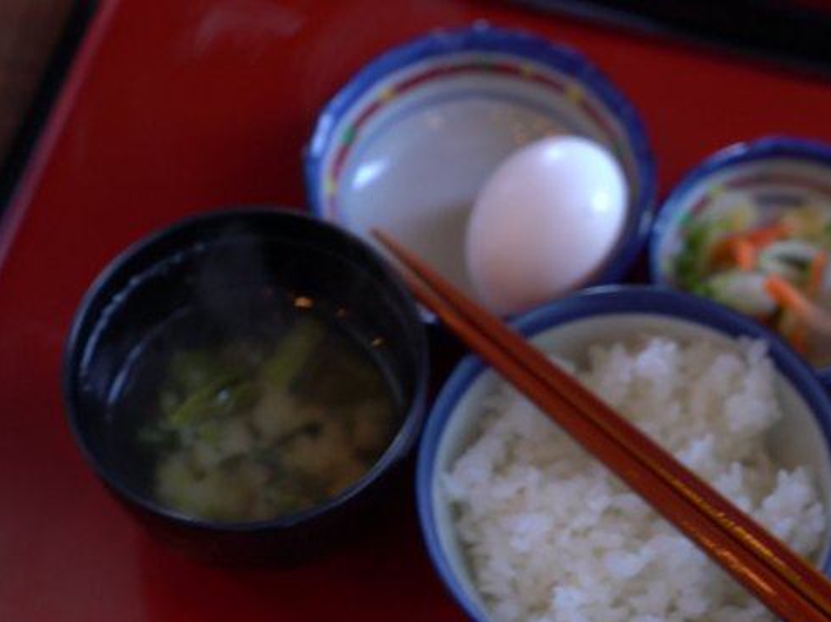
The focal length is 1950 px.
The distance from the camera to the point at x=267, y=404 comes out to 21.9 inches.
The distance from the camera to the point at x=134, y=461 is 21.3 inches.
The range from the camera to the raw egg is 22.7 inches.
